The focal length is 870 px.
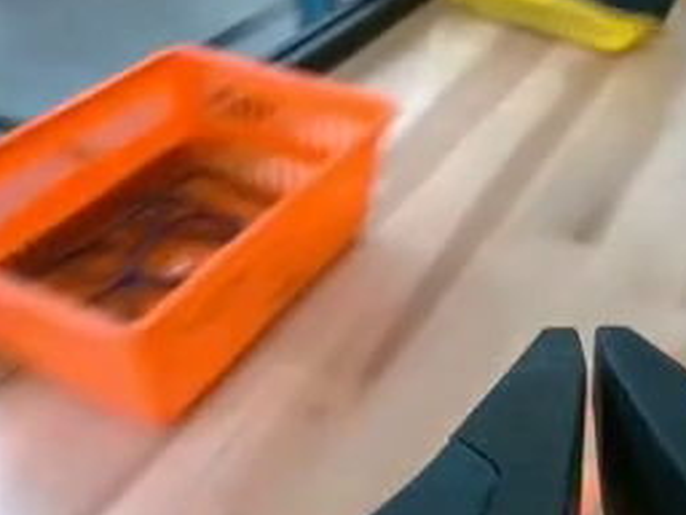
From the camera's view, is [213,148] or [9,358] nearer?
[9,358]

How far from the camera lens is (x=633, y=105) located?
450 mm

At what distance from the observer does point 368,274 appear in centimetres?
35.1

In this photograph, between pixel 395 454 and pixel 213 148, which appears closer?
pixel 395 454

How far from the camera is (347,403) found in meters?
0.297

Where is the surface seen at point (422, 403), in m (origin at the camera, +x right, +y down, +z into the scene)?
(0.027, 0.049, 0.296)

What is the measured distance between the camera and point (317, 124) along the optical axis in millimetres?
362

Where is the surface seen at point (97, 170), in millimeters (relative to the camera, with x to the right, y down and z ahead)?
(-94, -35, 366)

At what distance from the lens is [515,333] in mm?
318

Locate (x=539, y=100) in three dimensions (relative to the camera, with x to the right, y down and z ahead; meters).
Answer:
(0.107, -0.085, 0.459)

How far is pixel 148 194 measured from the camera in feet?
1.265

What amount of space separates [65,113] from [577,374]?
30.1 cm

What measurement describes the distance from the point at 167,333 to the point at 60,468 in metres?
0.059

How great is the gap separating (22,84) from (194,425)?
2.292 meters

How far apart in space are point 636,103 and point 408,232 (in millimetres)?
170

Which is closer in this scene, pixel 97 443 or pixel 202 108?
pixel 97 443

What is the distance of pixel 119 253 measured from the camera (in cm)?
36.0

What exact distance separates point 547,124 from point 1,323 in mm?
271

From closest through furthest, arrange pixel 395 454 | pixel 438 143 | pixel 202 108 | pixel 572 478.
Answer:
1. pixel 572 478
2. pixel 395 454
3. pixel 202 108
4. pixel 438 143

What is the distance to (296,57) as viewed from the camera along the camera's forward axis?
0.467 metres

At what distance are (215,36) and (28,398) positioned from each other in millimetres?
2414

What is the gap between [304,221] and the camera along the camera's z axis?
0.313 meters

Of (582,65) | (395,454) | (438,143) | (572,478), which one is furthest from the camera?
(582,65)
